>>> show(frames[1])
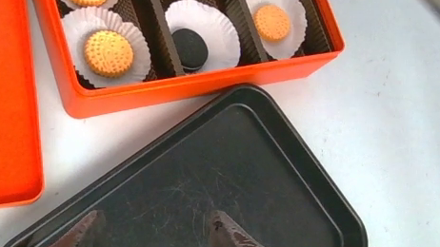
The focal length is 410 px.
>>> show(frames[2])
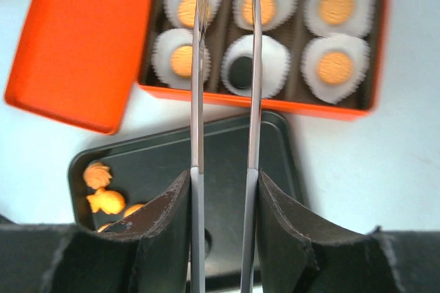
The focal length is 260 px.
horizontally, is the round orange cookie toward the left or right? right
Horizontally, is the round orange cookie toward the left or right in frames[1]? left
